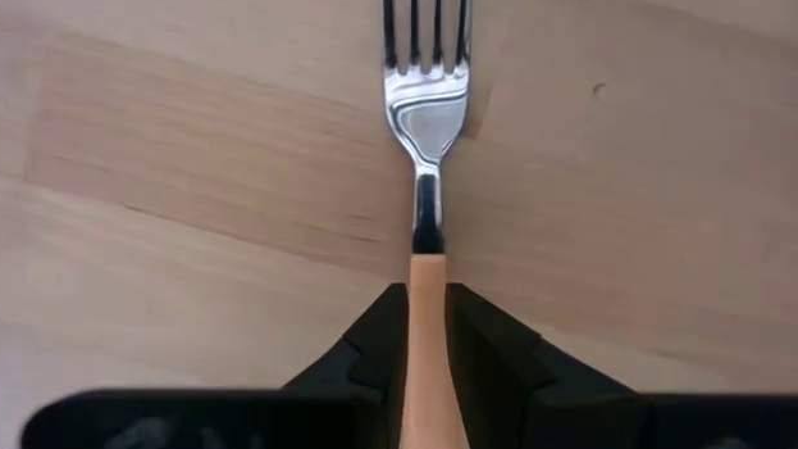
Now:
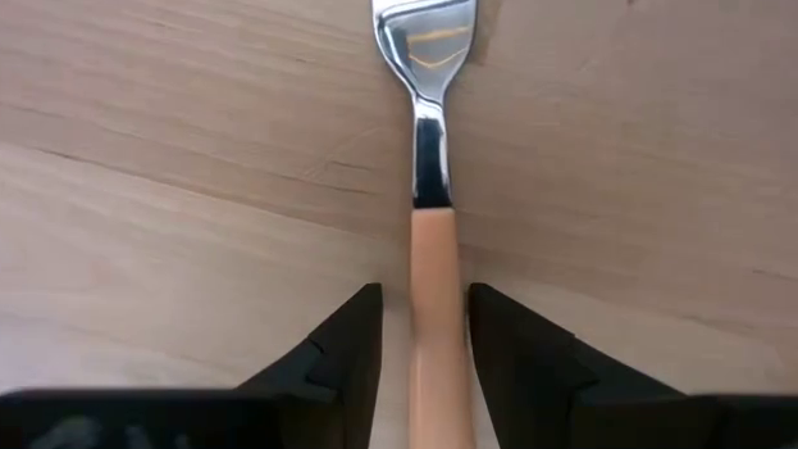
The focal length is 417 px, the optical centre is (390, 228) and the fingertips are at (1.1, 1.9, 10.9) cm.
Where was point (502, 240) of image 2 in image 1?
[495, 284]
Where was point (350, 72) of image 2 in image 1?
[366, 143]
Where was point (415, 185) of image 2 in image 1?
[414, 233]
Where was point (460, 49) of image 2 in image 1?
[455, 123]
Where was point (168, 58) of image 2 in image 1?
[222, 130]
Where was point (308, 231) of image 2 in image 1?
[326, 272]
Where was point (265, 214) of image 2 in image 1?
[291, 257]
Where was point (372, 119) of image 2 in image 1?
[382, 181]
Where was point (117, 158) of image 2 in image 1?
[173, 209]
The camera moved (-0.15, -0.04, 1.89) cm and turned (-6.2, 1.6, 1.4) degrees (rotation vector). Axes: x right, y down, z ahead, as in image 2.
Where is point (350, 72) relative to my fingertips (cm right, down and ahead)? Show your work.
Same point in image 1: (366, 143)
Lens distortion: small
Corrected for the turn = (366, 143) rotated by (6.2, -1.6, -1.4) degrees = (351, 95)
Disparity in y = 95 - 72 = 23 px
Pixels from centre = 95 - 228 = -133 px
Depth = (focal length * move down - pixels from centre * move ahead) / disparity = (417 * (-0.04) - (-133) * 1.89) / 23 = (-16.68 - (-251.37)) / 23 = 234.69 / 23 = 10.2 cm
Right of the camera = (x - centre x) * depth / focal length = (350 - 390) * 10.2 / 417 = -1.0 cm
Down from the camera = (y - centre y) * depth / focal length = (72 - 228) * 10.2 / 417 = -3.8 cm
Offset = (right, down, depth) - fingertips = (-1.0, -3.8, 10.2) - (1.1, 1.9, 10.9) = (-2.1, -5.7, -0.7) cm
Would closing now pinch that exact spot? no
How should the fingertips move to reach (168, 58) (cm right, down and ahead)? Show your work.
Same point in image 1: (222, 130)
Lens distortion: small, but the parallax is too slight for a reliable depth
Estimated depth ≈ 9.6 cm
Right of the camera = (x - centre x) * depth / focal length = (168 - 390) * 9.6 / 417 = -5.1 cm
Down from the camera = (y - centre y) * depth / focal length = (58 - 228) * 9.6 / 417 = -3.9 cm
Offset = (right, down, depth) - fingertips = (-5.1, -3.9, 9.6) - (1.1, 1.9, 10.9) = (-6.2, -5.8, -1.3) cm
Would closing now pinch that exact spot? no
